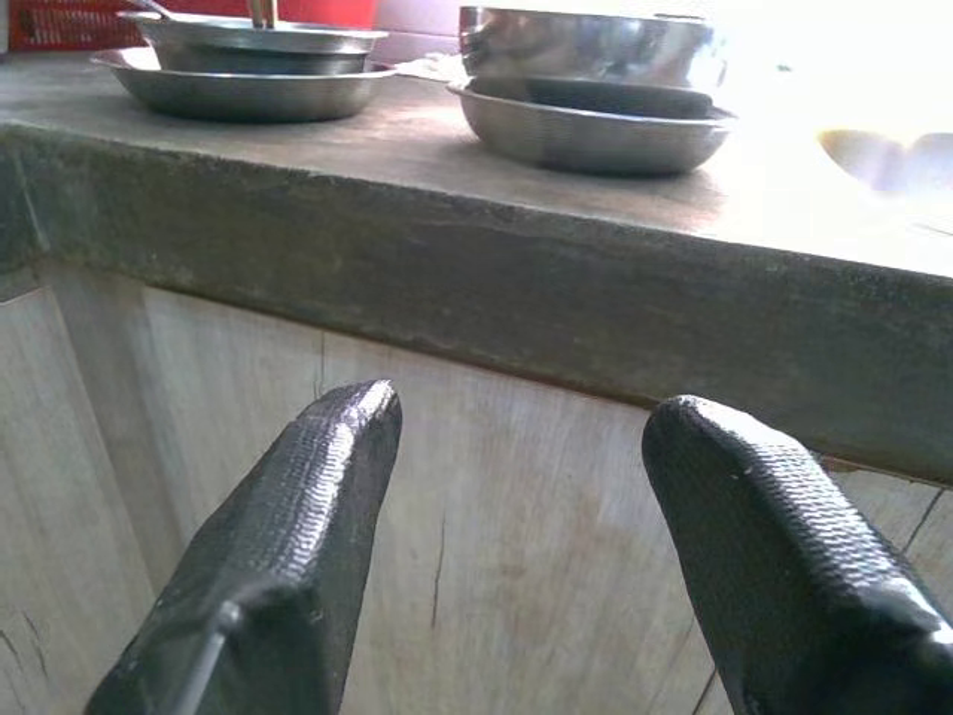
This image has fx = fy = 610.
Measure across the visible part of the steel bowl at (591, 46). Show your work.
True span ~ 13.5 cm
Endpoints: (459, 38), (725, 56)
Span in pixels = sqrt((725 - 459)**2 + (56 - 38)**2) = 267 px
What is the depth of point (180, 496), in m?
0.489
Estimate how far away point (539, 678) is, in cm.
44.0
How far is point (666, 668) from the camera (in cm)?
38.9
